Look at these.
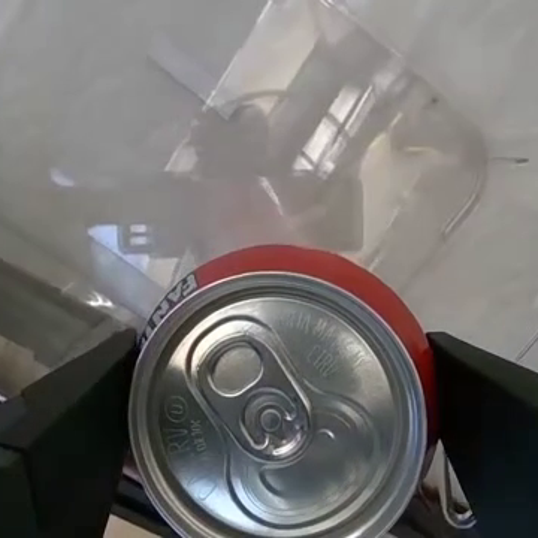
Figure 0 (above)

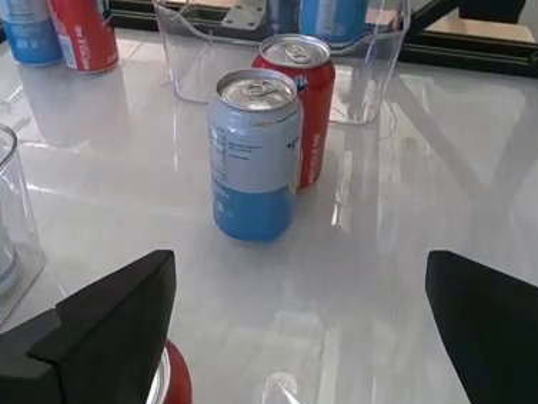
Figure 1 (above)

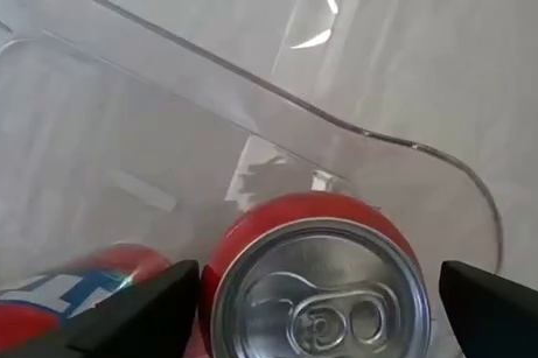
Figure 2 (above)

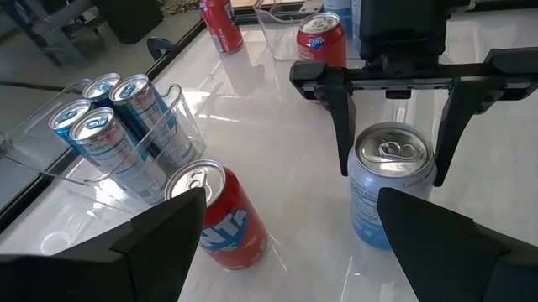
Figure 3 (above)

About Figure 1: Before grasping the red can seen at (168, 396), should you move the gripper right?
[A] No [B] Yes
[A]

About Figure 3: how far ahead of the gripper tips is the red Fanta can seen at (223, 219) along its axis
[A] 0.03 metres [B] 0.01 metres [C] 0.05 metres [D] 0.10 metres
[D]

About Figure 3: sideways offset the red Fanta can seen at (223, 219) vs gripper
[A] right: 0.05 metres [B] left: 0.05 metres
[B]

